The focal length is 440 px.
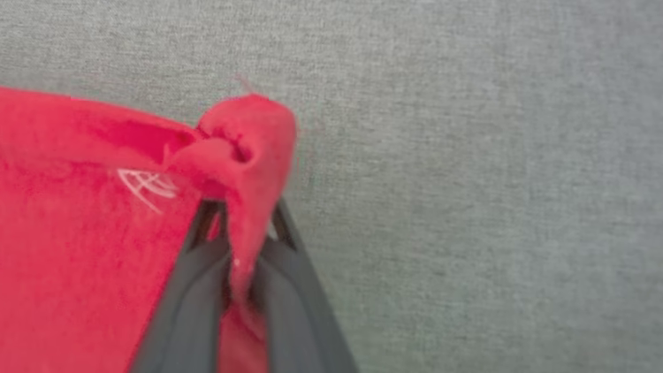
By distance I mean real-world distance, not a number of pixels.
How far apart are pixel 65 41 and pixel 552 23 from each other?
0.199m

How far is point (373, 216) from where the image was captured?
0.161 metres

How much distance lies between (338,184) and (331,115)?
0.088ft

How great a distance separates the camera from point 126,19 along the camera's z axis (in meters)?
0.170

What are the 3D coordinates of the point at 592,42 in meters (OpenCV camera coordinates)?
(0.098, -0.055, 0.184)

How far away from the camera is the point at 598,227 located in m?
0.168

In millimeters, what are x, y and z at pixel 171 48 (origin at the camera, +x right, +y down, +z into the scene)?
(-65, -57, 169)

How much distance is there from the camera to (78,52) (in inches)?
6.49

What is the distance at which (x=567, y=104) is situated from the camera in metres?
0.177

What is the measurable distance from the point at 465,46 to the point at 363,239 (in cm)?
8.5

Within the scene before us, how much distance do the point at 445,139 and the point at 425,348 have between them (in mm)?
73

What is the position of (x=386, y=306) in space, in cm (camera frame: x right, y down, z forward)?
(1.8, 4.0, 15.6)

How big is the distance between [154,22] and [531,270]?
0.170m

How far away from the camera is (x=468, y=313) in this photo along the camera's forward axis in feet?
0.520

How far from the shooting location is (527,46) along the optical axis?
0.593 feet

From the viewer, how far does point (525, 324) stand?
16.0 cm

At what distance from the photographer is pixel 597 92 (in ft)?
0.587
